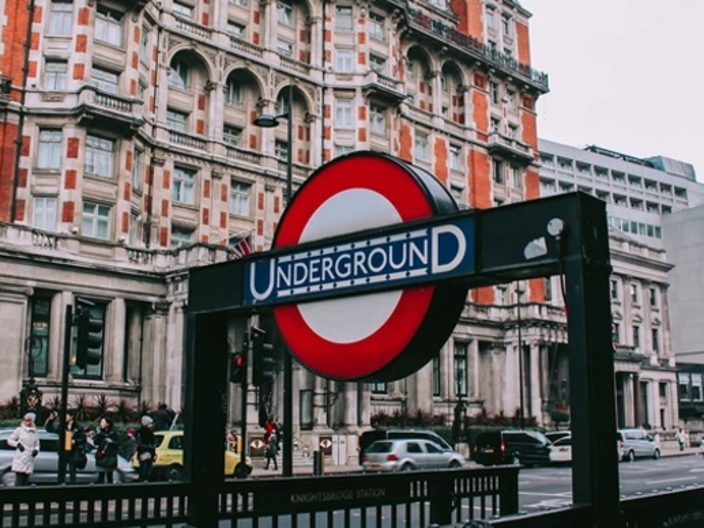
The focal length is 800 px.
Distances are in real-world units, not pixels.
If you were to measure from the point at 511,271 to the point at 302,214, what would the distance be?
104cm

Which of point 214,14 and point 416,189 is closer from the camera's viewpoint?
point 416,189

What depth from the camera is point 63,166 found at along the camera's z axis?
119 ft

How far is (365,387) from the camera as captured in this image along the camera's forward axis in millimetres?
45416

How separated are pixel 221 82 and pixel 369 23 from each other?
1229cm

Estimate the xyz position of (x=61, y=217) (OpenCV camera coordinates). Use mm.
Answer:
(-13136, -2127, 36062)

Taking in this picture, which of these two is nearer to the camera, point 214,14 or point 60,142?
point 60,142

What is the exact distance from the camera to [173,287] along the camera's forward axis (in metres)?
38.4

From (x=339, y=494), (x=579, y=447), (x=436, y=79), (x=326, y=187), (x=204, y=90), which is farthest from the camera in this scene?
(x=436, y=79)

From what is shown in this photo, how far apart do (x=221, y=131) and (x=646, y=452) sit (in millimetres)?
30389

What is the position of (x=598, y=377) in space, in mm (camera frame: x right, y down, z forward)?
(845, 390, 2779)

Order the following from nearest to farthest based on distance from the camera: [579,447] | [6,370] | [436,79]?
[579,447] → [6,370] → [436,79]

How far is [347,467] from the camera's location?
36876 millimetres

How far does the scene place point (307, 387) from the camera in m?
42.7

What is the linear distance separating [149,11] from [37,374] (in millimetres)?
18924

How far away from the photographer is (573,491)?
2948mm

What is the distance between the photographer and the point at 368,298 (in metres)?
3.07

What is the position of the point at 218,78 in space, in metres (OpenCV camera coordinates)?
(-7.44, -10.36, 44.67)

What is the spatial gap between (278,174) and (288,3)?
1148 centimetres

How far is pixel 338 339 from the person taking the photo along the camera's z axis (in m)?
3.13

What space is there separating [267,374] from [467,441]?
32054mm

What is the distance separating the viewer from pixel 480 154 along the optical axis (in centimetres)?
6099

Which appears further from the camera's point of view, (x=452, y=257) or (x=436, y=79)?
(x=436, y=79)
